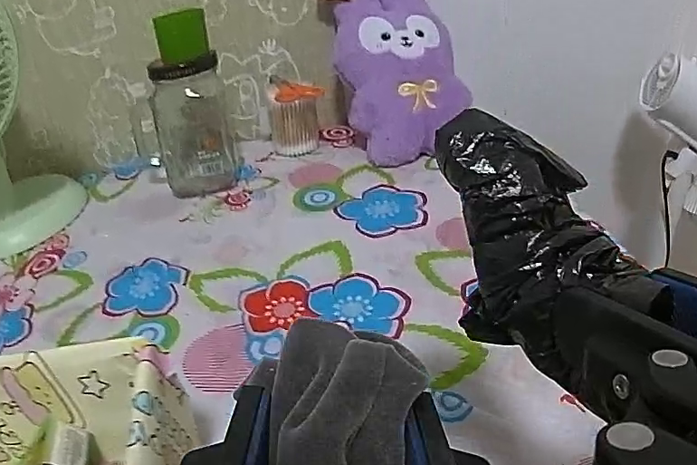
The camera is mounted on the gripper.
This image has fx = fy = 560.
Which one would be bigger if you held them side by side, the small jar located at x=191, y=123 or the purple plush rabbit? purple plush rabbit
Which way must the small jar move to reach the purple plush rabbit, left or right? right
If the purple plush rabbit were picked up and set down at the green lid, which way would it have moved across the image: left or right? left
The small jar remains still. In the picture, must the green lid travel down or up to get to it? down
